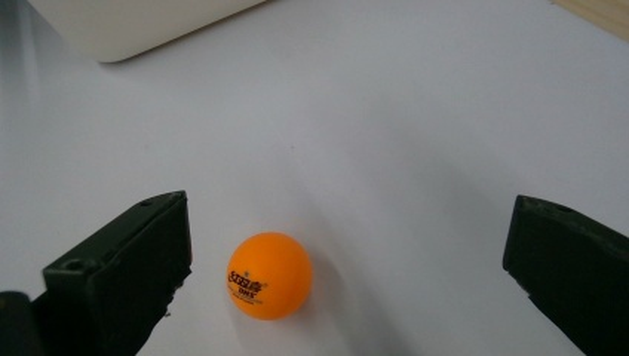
| true distance the spot at <626, 119> to the ball at <269, 275> (mm) | 235 |
| the spot at <189, 325> distance to camera (mm) | 166 |
| front-most of the ball at <269, 275>, the spot at <217, 181> | ball at <269, 275> |
| camera range to the spot at <626, 119> (mm) | 199 |
| the spot at <463, 325> camera range (mm) | 154 |
